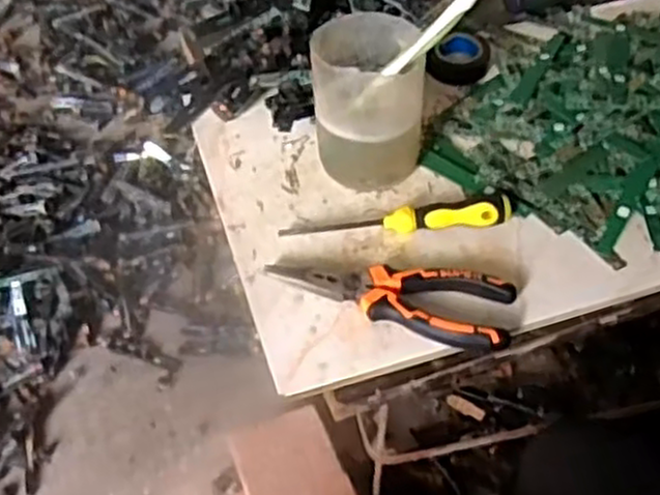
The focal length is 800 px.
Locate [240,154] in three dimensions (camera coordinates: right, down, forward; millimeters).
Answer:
(-66, -69, 593)

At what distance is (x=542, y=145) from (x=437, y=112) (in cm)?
9.3

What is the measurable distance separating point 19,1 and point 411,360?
118.8cm

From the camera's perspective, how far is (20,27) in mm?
1355

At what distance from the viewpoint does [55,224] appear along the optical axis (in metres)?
1.072

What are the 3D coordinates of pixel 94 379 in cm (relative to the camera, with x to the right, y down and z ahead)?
(-28.0, 15.8, 95.8)

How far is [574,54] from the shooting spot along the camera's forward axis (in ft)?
2.105

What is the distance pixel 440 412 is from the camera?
3.063 feet

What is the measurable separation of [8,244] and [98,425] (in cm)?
27.6

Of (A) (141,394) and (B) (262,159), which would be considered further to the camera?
(A) (141,394)

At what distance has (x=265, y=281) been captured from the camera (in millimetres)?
514

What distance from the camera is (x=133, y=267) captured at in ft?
3.443

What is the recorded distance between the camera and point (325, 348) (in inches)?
19.18

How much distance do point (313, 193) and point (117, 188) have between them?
608 millimetres

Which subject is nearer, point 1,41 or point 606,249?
point 606,249

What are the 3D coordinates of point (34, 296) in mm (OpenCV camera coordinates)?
(-363, 60, 988)

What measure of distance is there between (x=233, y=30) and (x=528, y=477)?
0.427 m

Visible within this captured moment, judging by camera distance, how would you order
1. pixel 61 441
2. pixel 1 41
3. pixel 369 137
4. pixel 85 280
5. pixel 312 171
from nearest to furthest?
pixel 369 137 < pixel 312 171 < pixel 61 441 < pixel 85 280 < pixel 1 41

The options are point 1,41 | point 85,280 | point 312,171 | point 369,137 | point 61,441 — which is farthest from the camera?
point 1,41

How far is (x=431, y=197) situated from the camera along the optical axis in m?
0.567

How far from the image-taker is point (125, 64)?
127.4cm

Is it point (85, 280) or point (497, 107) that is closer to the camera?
point (497, 107)
